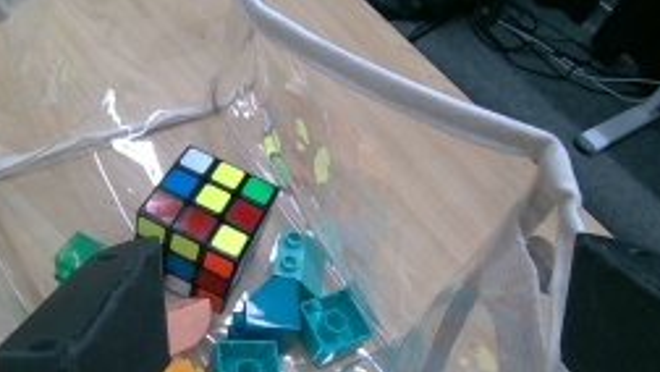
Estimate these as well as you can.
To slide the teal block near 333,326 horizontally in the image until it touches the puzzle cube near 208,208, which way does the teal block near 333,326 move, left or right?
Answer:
left
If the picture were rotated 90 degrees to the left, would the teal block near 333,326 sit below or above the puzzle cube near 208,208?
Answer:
above
